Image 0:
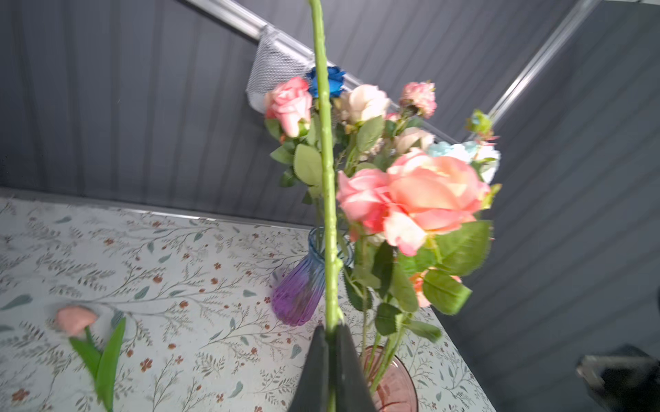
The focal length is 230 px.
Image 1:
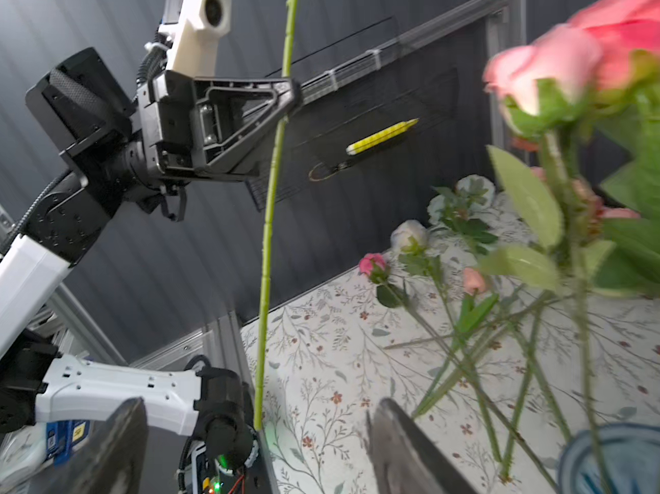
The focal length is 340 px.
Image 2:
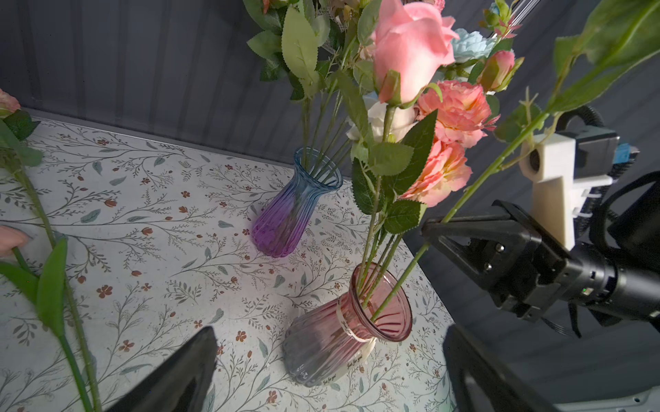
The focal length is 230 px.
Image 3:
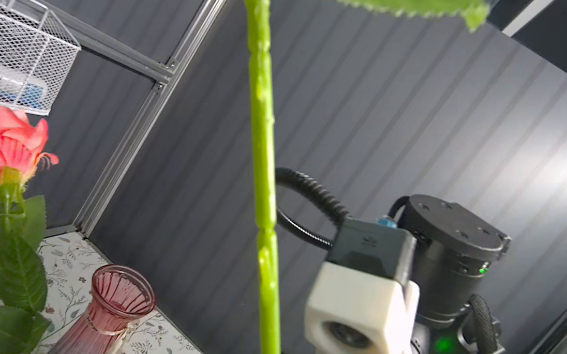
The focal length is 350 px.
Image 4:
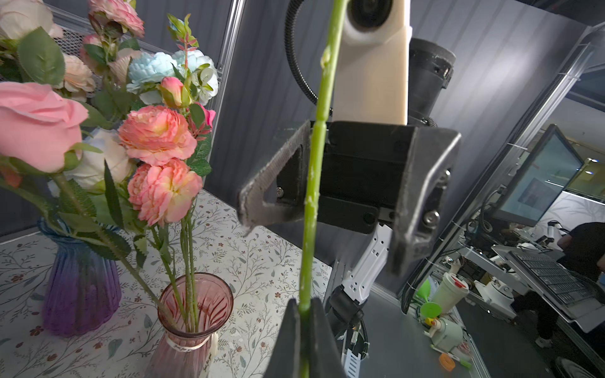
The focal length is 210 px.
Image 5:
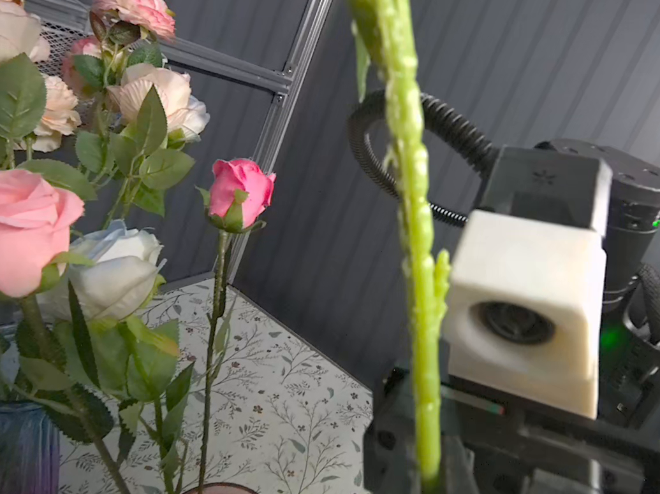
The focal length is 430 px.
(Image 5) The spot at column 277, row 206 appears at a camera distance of 1051 millimeters.
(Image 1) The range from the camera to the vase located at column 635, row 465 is 273 millimeters.
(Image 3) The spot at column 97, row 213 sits 934 millimeters from the camera.
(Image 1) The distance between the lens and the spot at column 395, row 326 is 658 millimeters.
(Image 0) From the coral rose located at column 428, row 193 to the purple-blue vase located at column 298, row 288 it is 391 millimeters.
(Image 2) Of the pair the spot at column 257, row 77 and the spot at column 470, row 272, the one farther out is the spot at column 257, row 77.
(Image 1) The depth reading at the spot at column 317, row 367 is 629 millimeters.
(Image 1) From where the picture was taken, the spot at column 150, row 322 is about 728 millimeters away.
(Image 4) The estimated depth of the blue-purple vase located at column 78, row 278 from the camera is 351 millimeters.
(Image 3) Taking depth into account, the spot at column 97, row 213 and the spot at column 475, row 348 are 935 millimeters apart.
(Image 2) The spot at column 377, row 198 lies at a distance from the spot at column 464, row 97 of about 121 millimeters.
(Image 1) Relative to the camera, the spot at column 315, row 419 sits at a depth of 560 millimeters.
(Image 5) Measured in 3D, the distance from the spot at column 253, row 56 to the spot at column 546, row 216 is 879 millimeters.
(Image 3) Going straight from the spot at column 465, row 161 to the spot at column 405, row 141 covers 126 millimeters.
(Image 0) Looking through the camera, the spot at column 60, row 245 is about 432 millimeters away.
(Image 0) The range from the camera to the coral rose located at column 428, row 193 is 166 millimeters.
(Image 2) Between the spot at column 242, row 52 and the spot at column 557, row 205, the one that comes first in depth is the spot at column 557, row 205.
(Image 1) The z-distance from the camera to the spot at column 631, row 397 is 503 millimeters.
